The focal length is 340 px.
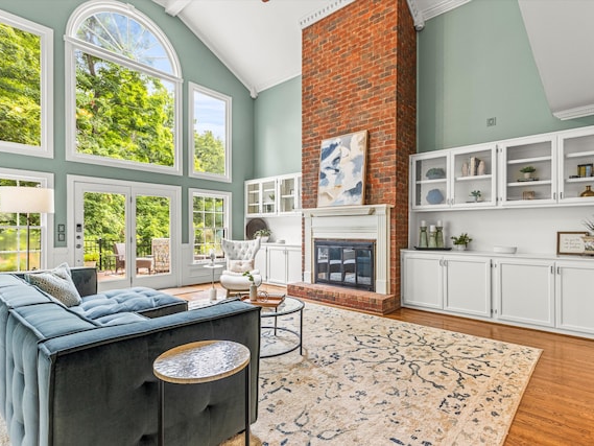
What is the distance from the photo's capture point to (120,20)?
5885 millimetres

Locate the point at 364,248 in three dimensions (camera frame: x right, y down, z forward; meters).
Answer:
(1.01, 0.37, 5.05)

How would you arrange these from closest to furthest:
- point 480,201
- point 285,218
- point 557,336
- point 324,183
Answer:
point 557,336 < point 480,201 < point 324,183 < point 285,218

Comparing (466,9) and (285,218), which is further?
(285,218)

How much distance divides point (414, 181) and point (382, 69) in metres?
1.68

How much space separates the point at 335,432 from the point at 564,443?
124cm

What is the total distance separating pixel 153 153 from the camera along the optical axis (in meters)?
6.30

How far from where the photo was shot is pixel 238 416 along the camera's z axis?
179cm

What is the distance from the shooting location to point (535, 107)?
13.8 ft

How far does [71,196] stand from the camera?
205 inches

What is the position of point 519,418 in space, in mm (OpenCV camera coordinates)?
(1365, 1197, 2064)

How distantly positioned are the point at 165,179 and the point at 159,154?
48 centimetres

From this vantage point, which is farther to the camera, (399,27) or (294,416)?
(399,27)

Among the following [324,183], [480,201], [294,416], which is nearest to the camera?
[294,416]

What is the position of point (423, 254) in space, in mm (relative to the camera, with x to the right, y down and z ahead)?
(1742, 432, 4655)

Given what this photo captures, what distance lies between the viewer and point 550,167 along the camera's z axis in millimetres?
4042

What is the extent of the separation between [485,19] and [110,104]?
5.90 meters

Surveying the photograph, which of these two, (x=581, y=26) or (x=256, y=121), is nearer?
(x=581, y=26)

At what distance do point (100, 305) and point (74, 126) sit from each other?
3493 mm

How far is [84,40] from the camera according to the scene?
5.40 m

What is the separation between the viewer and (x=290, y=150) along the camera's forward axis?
275 inches

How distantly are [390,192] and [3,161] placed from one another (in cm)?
529

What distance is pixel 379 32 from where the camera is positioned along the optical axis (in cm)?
492
